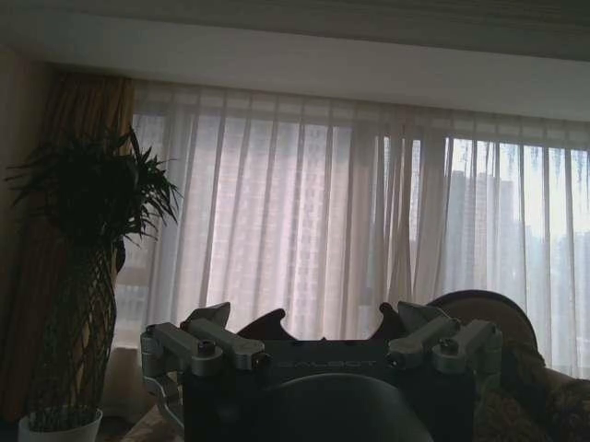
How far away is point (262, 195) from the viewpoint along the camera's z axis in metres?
2.53

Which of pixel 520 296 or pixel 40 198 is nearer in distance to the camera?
pixel 40 198

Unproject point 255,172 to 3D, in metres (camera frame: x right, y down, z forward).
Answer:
(-0.283, -0.369, 2.547)

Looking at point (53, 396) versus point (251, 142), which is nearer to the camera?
point (53, 396)

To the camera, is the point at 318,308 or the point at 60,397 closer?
the point at 60,397

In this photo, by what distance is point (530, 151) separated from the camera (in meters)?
2.65

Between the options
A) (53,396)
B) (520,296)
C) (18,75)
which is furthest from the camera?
(520,296)

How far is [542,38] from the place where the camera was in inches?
68.89

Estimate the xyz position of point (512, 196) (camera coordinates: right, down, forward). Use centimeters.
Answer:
(156.0, -20.8, 261.2)

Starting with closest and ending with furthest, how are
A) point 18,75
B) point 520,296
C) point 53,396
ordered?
1. point 53,396
2. point 18,75
3. point 520,296

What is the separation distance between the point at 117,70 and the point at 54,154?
3.144 ft

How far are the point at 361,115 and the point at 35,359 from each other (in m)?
2.61

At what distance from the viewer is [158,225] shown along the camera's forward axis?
8.148 feet

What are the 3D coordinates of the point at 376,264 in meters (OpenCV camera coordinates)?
(0.552, 0.272, 2.503)

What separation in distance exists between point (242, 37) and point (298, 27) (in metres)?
0.28

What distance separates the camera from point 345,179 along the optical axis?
2564mm

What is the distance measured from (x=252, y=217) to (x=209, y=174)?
0.43 m

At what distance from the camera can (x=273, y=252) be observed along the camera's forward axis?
2489mm

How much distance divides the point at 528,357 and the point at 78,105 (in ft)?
9.65

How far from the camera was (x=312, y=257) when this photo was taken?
98.22 inches

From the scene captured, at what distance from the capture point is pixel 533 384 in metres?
1.54

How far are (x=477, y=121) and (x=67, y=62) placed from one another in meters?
2.81

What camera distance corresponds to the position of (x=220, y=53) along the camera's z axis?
2.00 metres
